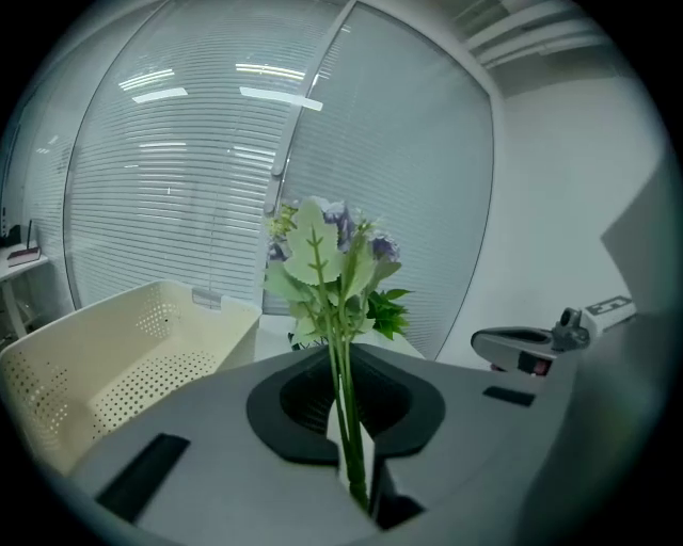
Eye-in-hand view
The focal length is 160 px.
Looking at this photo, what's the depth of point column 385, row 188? Along the camera's viewing axis, point column 385, row 188 is 51.5 centimetres out.
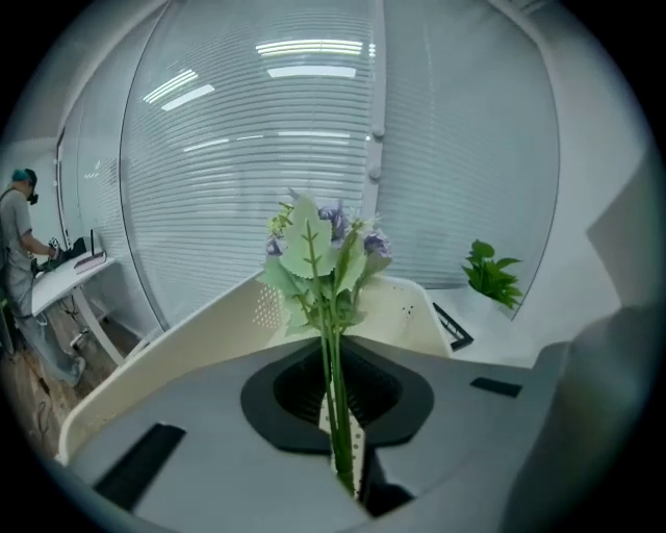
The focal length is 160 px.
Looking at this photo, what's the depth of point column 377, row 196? Along the camera's viewing axis, point column 377, row 196 is 38.6 centimetres out.
